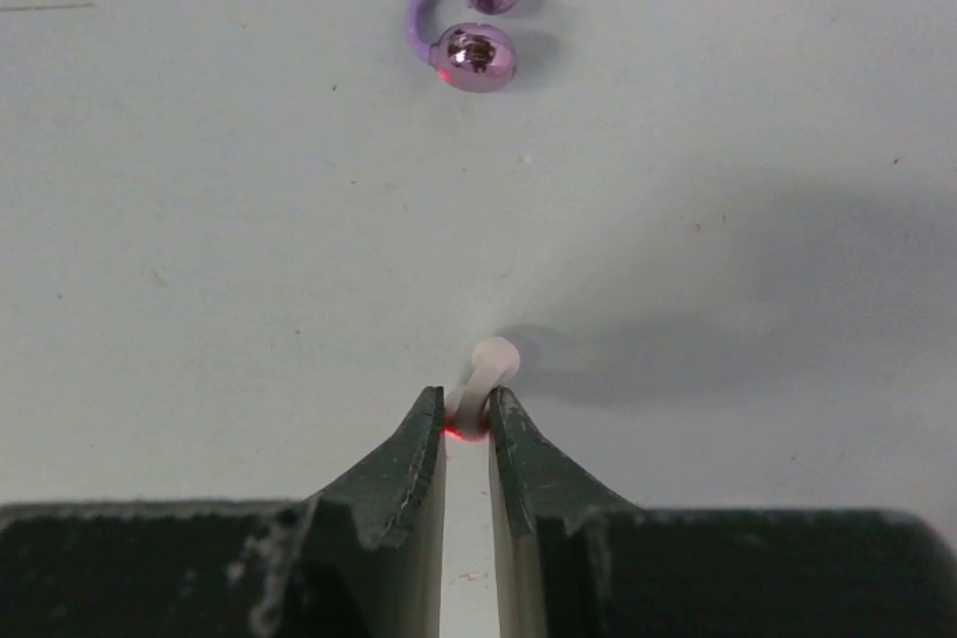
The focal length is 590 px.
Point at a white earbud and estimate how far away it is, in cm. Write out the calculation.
Location: (496, 359)
Opposite edges: (453, 421), (508, 341)
Apparent size = √((508 - 453)² + (421 - 341)²) = 97 px
Real size ≈ 2.6 cm
Distance = focal length · real size / apparent size = 590 · 2.6 / 97 = 15.8 cm
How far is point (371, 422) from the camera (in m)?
0.160
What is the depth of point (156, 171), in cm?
13.2
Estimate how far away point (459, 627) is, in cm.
18.7
